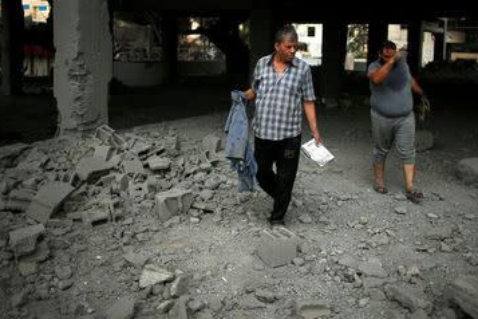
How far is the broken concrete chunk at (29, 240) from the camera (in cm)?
408.6
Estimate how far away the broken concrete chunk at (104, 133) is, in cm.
684.4
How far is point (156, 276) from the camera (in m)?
3.881
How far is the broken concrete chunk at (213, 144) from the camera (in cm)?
716.8
